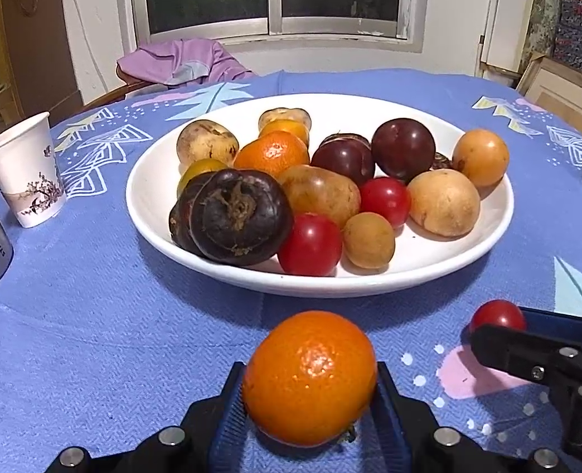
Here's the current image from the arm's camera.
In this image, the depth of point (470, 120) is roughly 38 cm.
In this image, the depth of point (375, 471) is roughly 10 cm.
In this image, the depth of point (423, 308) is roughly 16 cm.
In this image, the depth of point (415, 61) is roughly 123 cm.
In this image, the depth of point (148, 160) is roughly 23 cm.
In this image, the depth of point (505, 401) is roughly 12 cm.
